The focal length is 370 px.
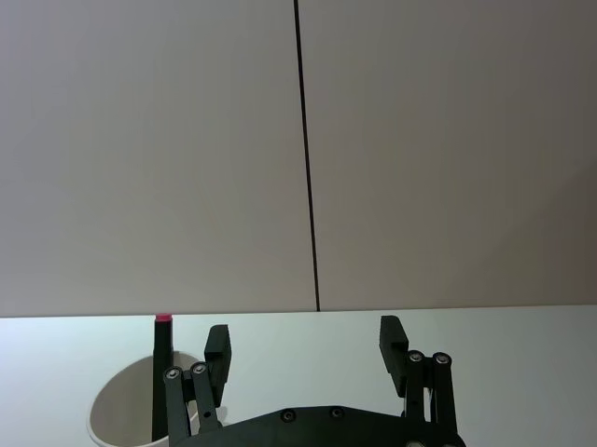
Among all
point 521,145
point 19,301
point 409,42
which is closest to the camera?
point 409,42

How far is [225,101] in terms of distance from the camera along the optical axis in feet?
1.35

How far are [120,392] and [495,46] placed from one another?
0.47 meters

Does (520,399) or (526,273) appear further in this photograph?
(526,273)

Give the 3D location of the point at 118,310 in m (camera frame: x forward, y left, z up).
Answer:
(0.554, 0.269, -0.132)

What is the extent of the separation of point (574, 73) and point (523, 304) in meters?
0.29

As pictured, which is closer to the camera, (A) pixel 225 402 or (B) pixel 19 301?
(A) pixel 225 402

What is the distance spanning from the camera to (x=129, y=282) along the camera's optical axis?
0.53 metres

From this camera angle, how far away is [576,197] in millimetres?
424

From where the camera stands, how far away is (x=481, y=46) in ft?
1.20

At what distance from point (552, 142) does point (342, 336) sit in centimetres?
33.4

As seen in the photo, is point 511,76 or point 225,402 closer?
point 511,76

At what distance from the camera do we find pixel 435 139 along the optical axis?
0.41 m

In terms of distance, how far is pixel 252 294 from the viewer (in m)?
0.52

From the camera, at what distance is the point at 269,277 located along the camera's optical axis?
508 millimetres

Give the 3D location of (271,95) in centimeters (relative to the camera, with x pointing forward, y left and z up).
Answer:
(40.4, 2.7, 14.2)

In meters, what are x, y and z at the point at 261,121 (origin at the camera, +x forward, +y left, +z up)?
(0.417, 0.040, 0.116)

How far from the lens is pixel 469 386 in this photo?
40.1 centimetres

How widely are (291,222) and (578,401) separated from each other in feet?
1.19

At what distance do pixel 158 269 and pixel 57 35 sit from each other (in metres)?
0.30

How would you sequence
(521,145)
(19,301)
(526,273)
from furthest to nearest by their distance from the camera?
(19,301)
(526,273)
(521,145)

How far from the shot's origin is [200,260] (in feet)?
1.65

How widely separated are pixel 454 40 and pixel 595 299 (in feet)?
1.28
